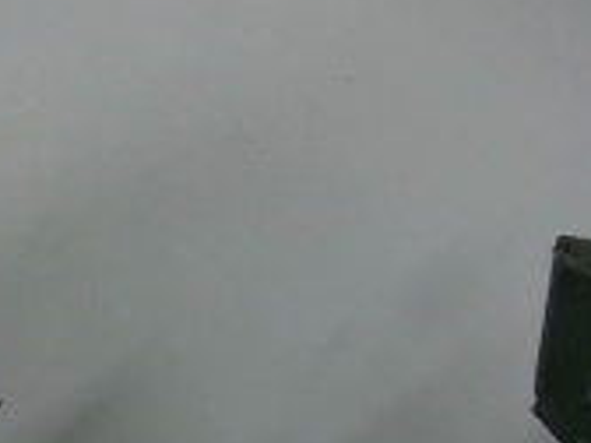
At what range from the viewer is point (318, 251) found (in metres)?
0.140

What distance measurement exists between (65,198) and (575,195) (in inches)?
3.80

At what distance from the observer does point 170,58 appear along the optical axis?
0.162 metres

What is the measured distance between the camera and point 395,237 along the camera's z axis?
143 mm

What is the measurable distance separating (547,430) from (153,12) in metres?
0.116

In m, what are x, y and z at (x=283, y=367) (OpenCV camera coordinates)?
(-0.002, 0.024, 0.127)

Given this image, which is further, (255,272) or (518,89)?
(518,89)

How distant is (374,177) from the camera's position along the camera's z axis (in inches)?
5.90

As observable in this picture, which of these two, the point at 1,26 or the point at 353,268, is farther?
the point at 1,26

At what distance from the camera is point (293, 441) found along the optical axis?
0.121 m

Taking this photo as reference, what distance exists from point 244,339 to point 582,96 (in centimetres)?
8.9

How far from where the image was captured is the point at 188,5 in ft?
0.562

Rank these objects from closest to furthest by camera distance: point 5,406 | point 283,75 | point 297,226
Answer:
1. point 5,406
2. point 297,226
3. point 283,75

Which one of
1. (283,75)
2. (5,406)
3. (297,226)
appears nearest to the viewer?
(5,406)

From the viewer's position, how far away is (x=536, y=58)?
17.0 cm

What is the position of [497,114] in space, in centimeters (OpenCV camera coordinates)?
(4.0, -2.2, 16.1)

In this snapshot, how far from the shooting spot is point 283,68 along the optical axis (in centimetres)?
16.3

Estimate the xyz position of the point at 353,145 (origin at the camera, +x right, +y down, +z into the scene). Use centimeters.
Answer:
(1.1, -1.5, 15.3)

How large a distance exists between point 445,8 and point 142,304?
0.098m

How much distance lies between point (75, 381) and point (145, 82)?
66mm

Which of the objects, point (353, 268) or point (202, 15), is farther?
point (202, 15)

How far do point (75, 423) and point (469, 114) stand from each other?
9.8cm

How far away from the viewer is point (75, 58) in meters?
0.160
